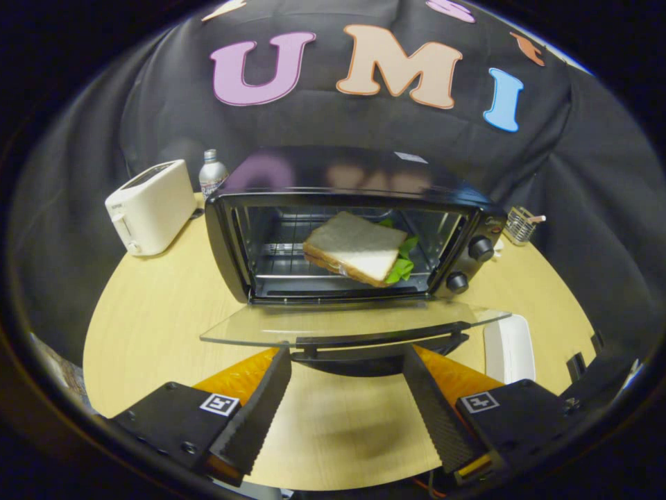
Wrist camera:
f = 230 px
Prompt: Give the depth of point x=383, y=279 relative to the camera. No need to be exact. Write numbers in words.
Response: Twenty-four centimetres.

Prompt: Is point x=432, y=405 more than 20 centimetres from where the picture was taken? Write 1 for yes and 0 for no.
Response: 0

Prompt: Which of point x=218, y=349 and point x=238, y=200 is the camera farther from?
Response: Point x=218, y=349.

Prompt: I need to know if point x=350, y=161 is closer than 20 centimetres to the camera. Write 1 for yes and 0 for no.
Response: 0

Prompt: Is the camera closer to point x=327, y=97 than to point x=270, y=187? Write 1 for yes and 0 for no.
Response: 0

